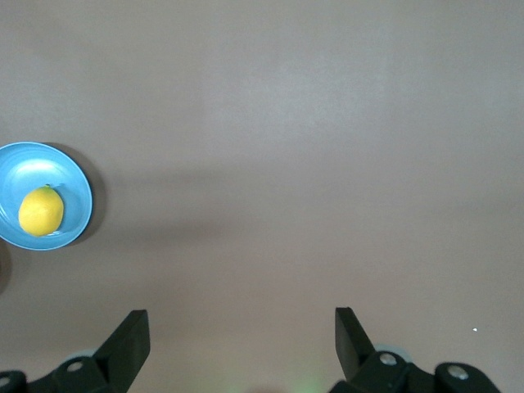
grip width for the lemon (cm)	7.9
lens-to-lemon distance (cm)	53.0
